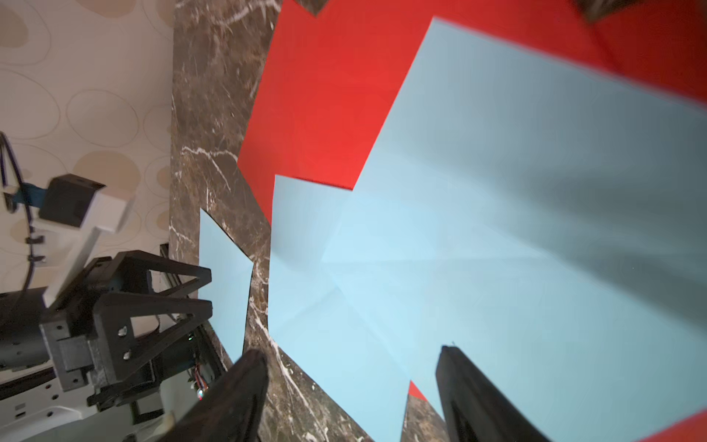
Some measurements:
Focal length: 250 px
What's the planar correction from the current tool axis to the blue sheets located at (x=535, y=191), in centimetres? Right: 9.1 cm and up: 4.4 cm.
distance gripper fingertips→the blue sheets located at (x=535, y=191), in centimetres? 11.6 cm.
